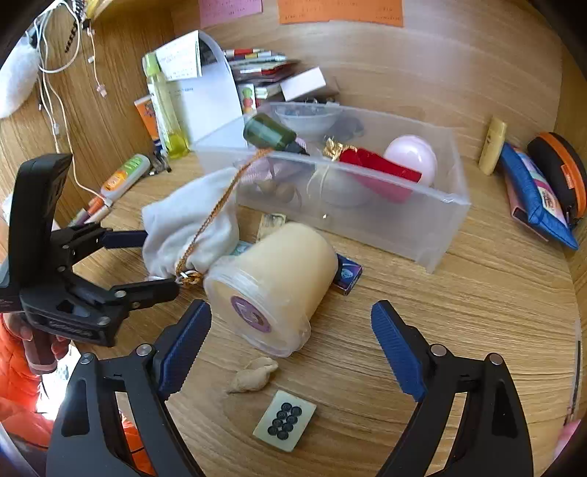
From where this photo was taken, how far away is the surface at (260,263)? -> I'd estimate 110 mm.
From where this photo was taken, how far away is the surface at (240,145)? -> I'd estimate 263 mm.
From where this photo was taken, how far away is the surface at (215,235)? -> I'd estimate 157 mm.
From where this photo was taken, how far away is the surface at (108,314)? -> I'd estimate 99 mm.
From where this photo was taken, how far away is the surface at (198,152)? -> I'd estimate 201 mm.
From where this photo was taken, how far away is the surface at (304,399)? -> I'd estimate 114 mm.
